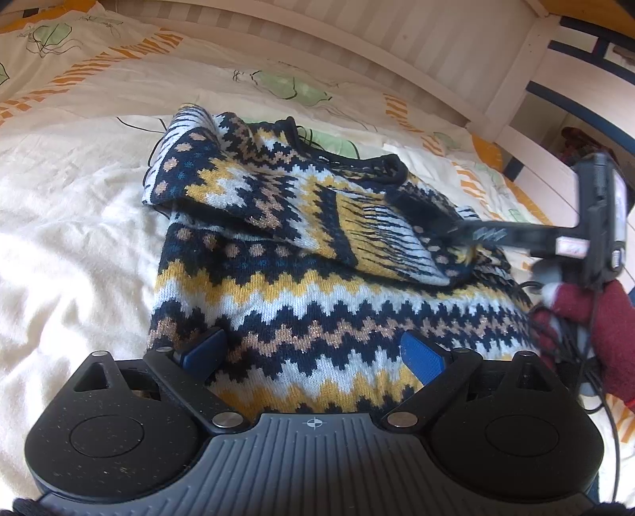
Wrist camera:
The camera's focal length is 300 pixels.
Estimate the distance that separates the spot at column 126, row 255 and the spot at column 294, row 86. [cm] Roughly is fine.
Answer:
That's roughly 73 cm.
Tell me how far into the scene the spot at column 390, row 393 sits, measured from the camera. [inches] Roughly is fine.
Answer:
Somewhere near 5 in.
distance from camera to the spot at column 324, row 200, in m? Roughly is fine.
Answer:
Maybe 0.24 m.
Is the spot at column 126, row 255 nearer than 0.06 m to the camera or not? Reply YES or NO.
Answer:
NO
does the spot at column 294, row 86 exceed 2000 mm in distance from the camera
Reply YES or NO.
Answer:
NO
